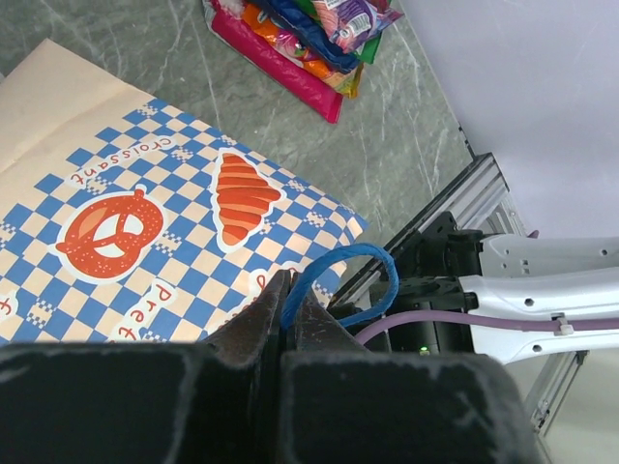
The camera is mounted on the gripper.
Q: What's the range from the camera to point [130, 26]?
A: Approximately 16.8 inches.
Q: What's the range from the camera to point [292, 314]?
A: Approximately 4.1 inches.
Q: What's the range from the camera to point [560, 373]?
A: Approximately 34.1 inches.
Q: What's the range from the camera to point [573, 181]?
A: Approximately 27.1 inches.
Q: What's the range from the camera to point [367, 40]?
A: Approximately 17.0 inches.
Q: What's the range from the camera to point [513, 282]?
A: Approximately 11.0 inches.
